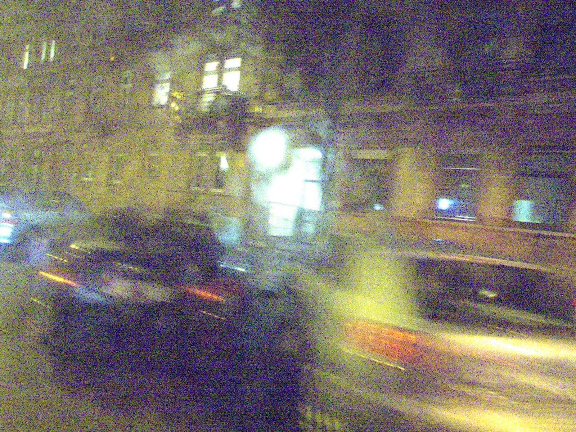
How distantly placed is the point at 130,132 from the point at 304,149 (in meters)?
9.33

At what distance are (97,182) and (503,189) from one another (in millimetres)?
18738

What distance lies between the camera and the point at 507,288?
2299mm

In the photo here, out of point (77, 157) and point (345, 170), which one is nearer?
point (345, 170)

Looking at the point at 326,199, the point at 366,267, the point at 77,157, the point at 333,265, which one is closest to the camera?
the point at 366,267

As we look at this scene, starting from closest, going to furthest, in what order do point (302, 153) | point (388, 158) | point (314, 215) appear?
point (388, 158) < point (302, 153) < point (314, 215)

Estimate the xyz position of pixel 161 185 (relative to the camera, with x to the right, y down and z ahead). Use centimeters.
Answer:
(-593, -138, 1658)

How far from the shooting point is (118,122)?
55.5 ft

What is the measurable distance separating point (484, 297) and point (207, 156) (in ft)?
45.4

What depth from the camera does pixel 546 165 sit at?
11348 millimetres

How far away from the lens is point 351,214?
460 inches

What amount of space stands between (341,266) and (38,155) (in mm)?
27952

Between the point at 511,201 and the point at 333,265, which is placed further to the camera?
the point at 511,201

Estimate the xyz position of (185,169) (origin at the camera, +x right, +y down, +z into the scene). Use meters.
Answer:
(-4.55, -1.97, 15.68)

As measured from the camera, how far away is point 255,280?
23.8ft

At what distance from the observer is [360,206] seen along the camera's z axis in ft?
46.6

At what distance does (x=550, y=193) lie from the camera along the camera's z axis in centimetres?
1353

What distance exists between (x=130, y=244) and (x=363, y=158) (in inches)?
391

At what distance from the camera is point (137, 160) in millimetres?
17667

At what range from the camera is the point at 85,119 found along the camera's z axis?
65.9 feet

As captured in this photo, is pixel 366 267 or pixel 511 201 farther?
pixel 511 201

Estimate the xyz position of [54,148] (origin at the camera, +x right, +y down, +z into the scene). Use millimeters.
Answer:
(-14517, -4036, 21906)

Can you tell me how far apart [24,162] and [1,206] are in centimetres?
2112
